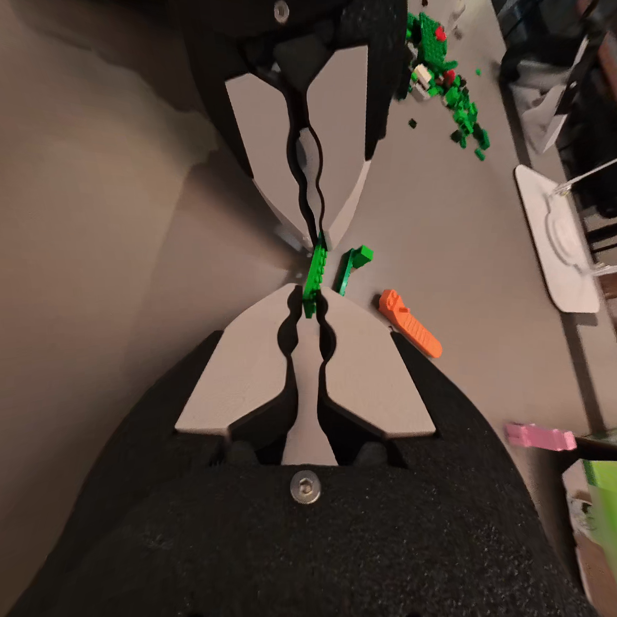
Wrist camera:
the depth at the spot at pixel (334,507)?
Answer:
1.8 in
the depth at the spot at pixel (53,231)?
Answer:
4.6 in
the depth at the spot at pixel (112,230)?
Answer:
5.0 in
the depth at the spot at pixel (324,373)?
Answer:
3.1 in
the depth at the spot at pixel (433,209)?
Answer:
10.3 in
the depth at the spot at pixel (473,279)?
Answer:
10.5 in
